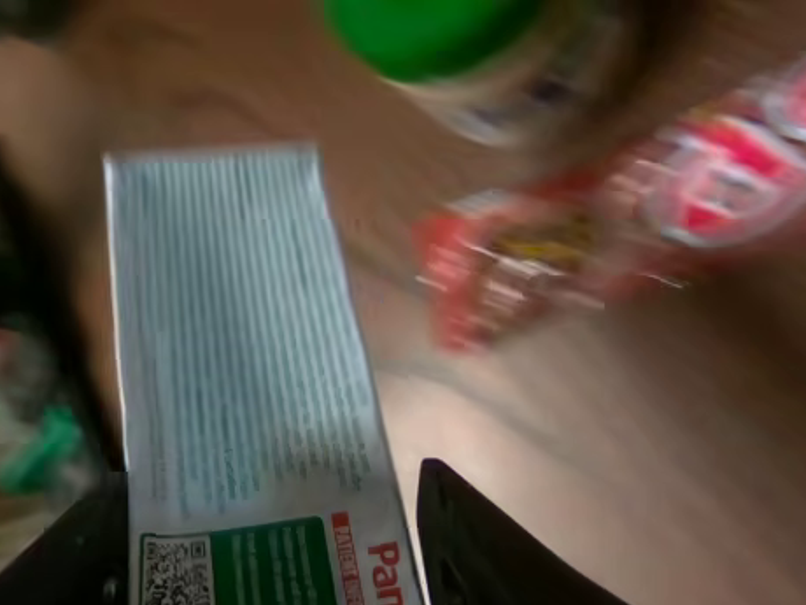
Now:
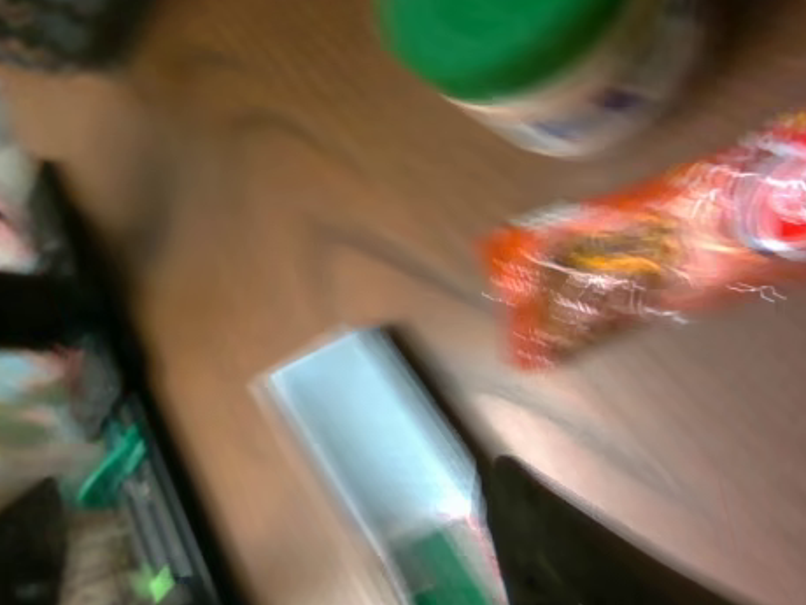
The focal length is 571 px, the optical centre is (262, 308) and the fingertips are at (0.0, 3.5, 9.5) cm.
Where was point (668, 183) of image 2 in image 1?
[592, 173]
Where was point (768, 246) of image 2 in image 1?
[674, 234]
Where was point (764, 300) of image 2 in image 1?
[671, 286]
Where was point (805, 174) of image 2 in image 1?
[709, 166]
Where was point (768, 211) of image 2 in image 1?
[676, 201]
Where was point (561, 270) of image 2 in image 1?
[491, 256]
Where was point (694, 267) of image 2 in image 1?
[610, 254]
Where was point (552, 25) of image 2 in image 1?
[482, 9]
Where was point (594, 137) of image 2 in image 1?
[526, 127]
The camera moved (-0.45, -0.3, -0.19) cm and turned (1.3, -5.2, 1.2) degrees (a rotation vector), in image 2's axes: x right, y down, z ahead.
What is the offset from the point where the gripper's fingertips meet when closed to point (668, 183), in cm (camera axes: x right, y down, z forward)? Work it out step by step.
Match in image 1: (592, 173)
Lens distortion: small
Corrected for the turn = (592, 173) rotated by (-1.3, 5.2, -1.2) degrees = (660, 171)
Shift in y = 171 - 183 = -12 px
Pixels from centre = 171 - 308 = -137 px
Depth = (focal length * move down - pixels from centre * move ahead) / shift = (571 * (-0.3) - (-137) * (-0.19)) / (-12) = (-171.3 - 26.03) / (-12) = -197.33 / (-12) = 16.4 cm
Right of the camera = (x - centre x) * depth / focal length = (668 - 262) * 16.4 / 571 = 11.7 cm
Down from the camera = (y - centre y) * depth / focal length = (183 - 308) * 16.4 / 571 = -3.6 cm
Offset = (right, down, depth) - fingertips = (11.7, -3.6, 16.4) - (0.0, 3.5, 9.5) = (11.7, -7.1, 6.9) cm
Would the fingertips close on that exact spot? no
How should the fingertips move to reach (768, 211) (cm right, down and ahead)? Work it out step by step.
Match in image 1: (676, 201)
Lens distortion: small
Corrected for the turn = (676, 201) rotated by (-1.3, 5.2, -1.2) degrees = (756, 197)
Shift in y = 197 - 211 = -14 px
Pixels from centre = 197 - 308 = -111 px
Depth = (focal length * move down - pixels from centre * move ahead) / shift = (571 * (-0.3) - (-111) * (-0.19)) / (-14) = (-171.3 - 21.09) / (-14) = -192.39 / (-14) = 13.7 cm
Right of the camera: about 12.3 cm
Down from the camera: about -2.4 cm
Offset = (right, down, depth) - fingertips = (12.3, -2.4, 13.7) - (0.0, 3.5, 9.5) = (12.3, -5.9, 4.2) cm
Would the fingertips close on that exact spot? no
